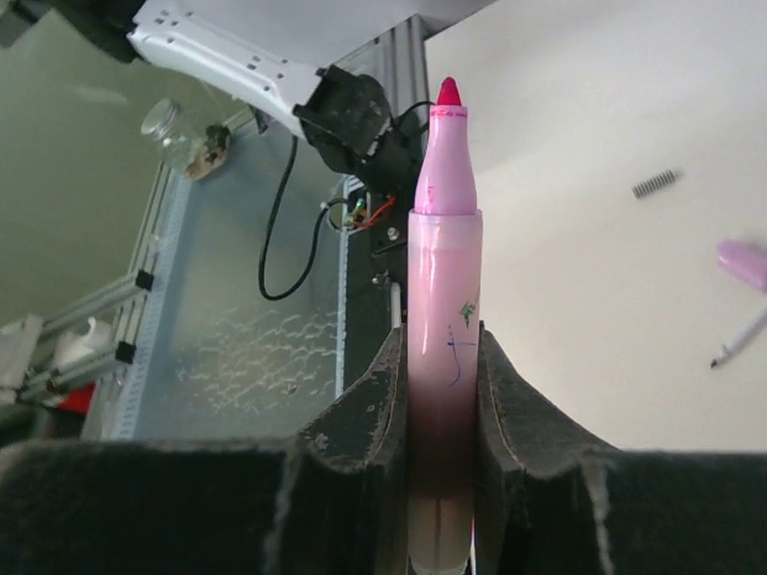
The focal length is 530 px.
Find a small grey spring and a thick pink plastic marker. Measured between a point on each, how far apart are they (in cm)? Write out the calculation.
Small grey spring: at (662, 179), depth ≈ 46.2 cm
Thick pink plastic marker: at (444, 217), depth ≈ 9.8 cm
Difference in the image plane ≈ 20.0 cm
Depth difference = 46.2 − 9.8 = 36.4 cm
Distance = √(difference in the image plane² + depth difference²) = √(20.0² + 36.4²) = 41.5 cm
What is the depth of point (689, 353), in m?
0.390
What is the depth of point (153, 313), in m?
0.781
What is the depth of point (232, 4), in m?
0.759
